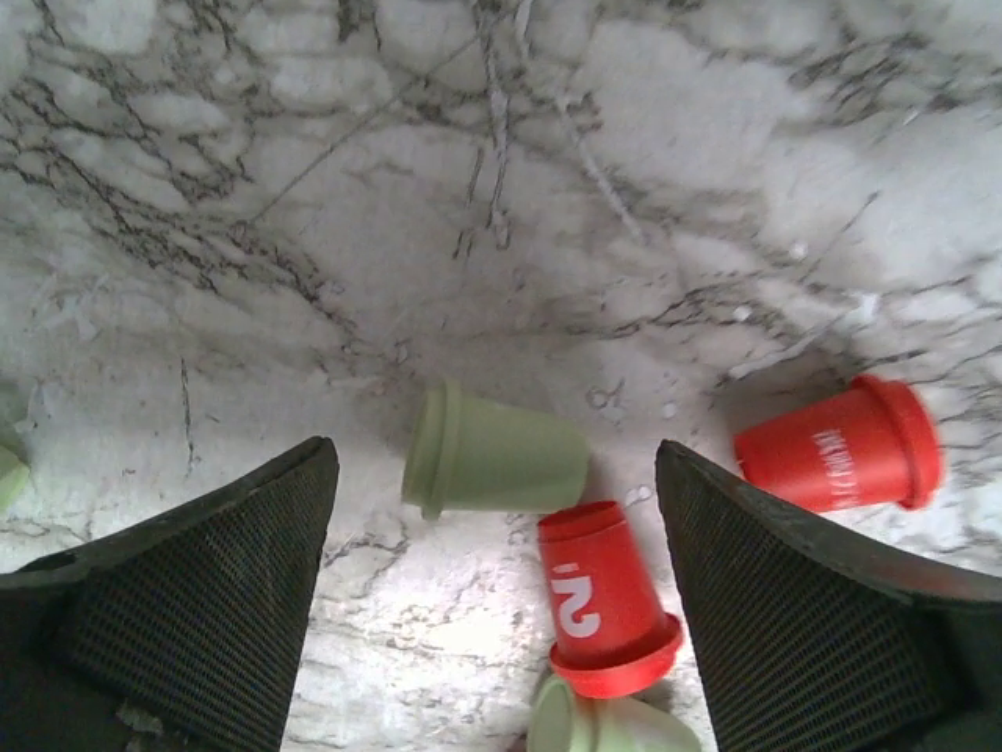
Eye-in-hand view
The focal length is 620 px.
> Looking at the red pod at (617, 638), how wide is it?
0.027m.
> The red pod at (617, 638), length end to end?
0.047m.
